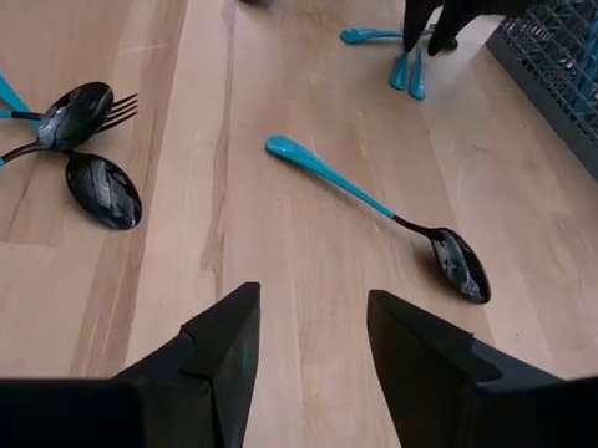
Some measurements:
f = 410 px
Which direction, right or left as seen in the image, should the spoon @ 457,260 be nudged to get it farther from the light-blue handle @ 283,148?
Right
Using top-left origin pixel coordinates, which of the spoon @ 457,260 or the light-blue handle @ 283,148 has the maximum vertical coordinate?
The spoon
If the image is given a quarter turn clockwise, would the light-blue handle @ 283,148 end up above or below the spoon @ 457,260?
Above
Starting a slow upward pan at the bottom of the picture, which would a viewer see before the other: the light-blue handle @ 283,148 or the spoon @ 457,260?
The spoon
